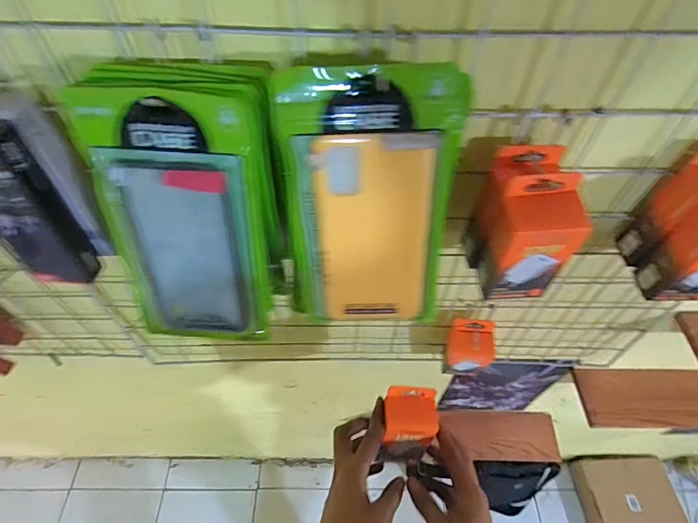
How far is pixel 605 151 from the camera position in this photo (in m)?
0.37

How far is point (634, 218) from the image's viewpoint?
40.1cm

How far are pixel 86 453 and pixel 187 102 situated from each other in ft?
5.09

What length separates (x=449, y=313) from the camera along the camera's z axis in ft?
1.83

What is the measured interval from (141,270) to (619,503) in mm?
1591

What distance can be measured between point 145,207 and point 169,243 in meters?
0.04

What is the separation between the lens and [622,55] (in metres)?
0.28

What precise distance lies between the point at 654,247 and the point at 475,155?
198 mm

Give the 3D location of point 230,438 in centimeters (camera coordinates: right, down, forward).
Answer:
(-35.3, 52.9, 120.7)

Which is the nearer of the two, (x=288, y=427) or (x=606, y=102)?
(x=606, y=102)

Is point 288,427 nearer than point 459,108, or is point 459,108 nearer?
point 459,108

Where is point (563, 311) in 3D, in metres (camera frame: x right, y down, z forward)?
(0.298, 0.069, 0.563)

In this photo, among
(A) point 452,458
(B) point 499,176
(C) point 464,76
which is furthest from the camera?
(A) point 452,458

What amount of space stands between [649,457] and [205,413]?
1396 mm

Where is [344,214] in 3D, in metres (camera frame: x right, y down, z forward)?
(-0.003, -0.034, 0.288)

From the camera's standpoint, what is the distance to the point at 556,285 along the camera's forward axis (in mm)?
494

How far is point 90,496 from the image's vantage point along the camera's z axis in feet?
4.22

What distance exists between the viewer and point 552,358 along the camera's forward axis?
0.67 m

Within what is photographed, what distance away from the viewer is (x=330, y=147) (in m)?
0.26

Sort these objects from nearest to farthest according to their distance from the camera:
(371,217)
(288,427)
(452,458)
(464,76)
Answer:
(464,76) → (371,217) → (452,458) → (288,427)

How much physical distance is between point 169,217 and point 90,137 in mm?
68

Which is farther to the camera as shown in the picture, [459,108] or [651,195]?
[651,195]

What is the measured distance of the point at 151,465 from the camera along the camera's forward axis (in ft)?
4.40
